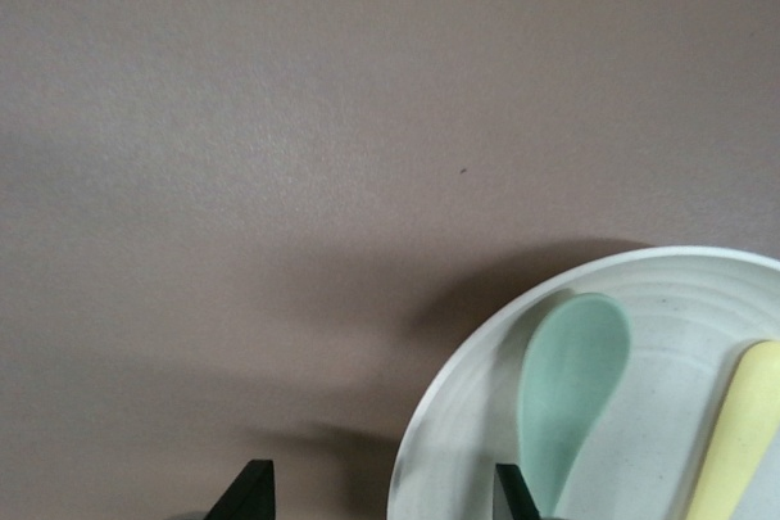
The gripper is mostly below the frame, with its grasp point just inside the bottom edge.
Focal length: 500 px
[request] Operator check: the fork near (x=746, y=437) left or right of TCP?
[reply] right
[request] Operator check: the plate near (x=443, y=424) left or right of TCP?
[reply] right
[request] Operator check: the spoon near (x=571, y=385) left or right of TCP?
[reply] right
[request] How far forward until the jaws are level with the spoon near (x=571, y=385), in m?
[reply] 0.024 metres
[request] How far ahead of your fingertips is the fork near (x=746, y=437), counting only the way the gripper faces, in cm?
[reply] 2.8 centimetres
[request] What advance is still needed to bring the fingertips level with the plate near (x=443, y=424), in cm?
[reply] 2.9 centimetres
